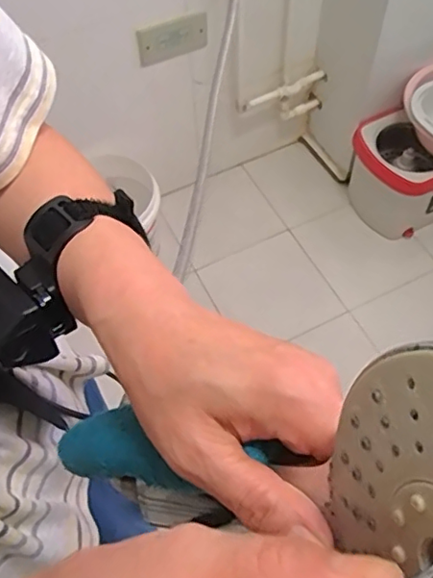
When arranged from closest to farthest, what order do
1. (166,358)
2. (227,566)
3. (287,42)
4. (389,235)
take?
(227,566) → (166,358) → (287,42) → (389,235)

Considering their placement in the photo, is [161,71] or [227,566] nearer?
[227,566]

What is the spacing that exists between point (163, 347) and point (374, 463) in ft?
0.294

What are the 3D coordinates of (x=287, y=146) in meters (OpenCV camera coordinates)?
(0.226, -0.454, 1.771)

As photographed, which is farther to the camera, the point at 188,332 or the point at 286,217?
the point at 286,217

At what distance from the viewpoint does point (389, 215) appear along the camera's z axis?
1.643 meters

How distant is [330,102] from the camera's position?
1659mm

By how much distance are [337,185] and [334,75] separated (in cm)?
32.5

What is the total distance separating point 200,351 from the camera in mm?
210

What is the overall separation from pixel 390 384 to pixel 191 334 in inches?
3.41

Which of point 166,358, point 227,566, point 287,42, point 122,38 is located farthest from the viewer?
point 287,42

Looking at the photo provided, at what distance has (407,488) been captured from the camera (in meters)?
0.144

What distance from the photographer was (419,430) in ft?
0.459

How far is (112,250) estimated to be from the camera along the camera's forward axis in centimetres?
26.7

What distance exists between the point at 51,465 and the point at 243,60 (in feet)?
4.268

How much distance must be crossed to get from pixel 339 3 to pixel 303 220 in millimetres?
606

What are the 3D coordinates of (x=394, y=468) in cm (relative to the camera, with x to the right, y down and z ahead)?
(4.6, 4.7, 15.0)

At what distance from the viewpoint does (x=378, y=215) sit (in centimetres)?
165.3

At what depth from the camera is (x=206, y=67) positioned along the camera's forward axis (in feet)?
4.751

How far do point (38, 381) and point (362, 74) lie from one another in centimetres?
141.0

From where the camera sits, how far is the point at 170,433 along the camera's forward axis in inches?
8.05

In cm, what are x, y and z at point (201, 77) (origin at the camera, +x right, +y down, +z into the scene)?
(-4.1, -56.6, 147.4)

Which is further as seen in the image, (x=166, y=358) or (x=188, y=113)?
(x=188, y=113)
